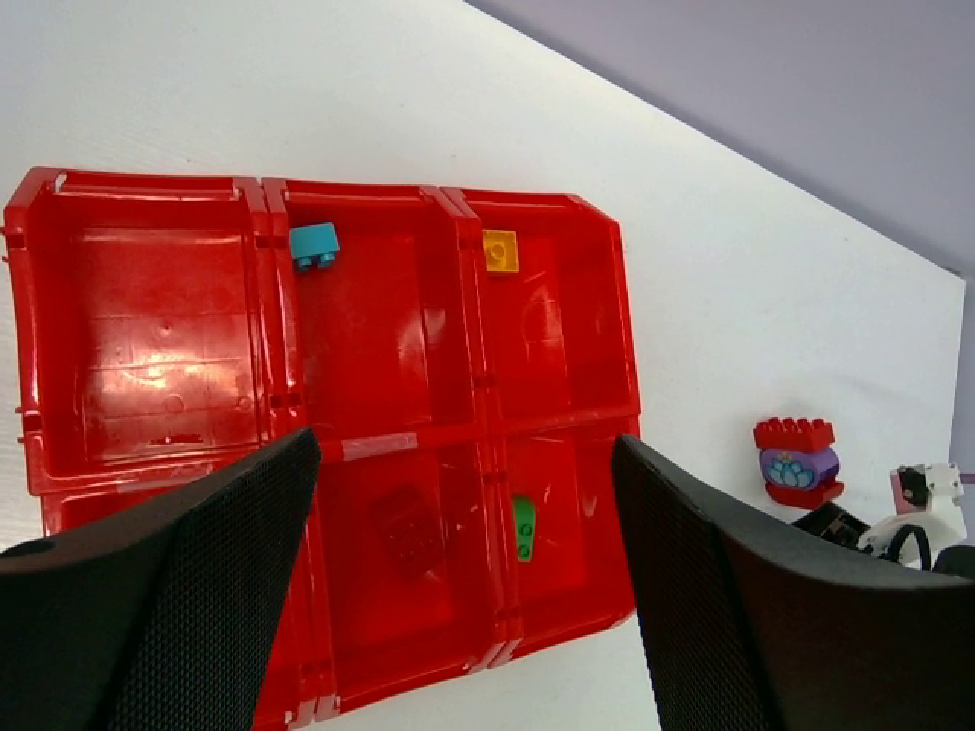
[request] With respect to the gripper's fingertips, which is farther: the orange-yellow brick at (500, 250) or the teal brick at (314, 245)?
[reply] orange-yellow brick
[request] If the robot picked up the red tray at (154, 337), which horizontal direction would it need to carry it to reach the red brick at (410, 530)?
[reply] right
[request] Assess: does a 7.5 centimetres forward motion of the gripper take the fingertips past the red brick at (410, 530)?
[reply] no
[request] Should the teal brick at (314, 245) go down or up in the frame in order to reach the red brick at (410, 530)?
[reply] down
